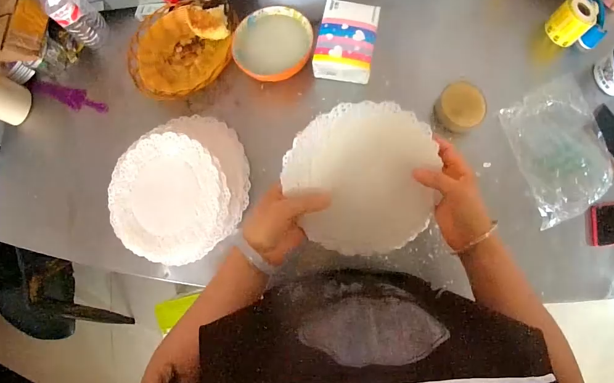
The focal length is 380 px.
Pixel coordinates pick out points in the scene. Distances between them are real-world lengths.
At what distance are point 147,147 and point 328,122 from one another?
30.8 centimetres

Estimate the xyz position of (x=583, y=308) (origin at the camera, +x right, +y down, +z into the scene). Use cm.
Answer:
(113.0, 50.6, 121.5)

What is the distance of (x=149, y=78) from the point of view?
570 mm

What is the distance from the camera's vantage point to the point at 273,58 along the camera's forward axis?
1.966ft

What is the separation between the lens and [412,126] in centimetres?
38.8

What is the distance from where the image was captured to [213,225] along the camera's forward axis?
0.51m

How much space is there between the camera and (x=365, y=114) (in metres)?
0.38

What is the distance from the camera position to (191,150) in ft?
1.69

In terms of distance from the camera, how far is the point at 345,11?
52.3cm

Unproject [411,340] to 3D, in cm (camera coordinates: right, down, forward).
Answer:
(7.6, 11.3, 26.2)

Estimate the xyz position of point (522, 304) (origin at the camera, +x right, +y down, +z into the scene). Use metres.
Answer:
(0.225, 0.122, 0.341)

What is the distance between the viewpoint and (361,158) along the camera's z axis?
40.2cm

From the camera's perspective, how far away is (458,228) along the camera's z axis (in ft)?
1.29
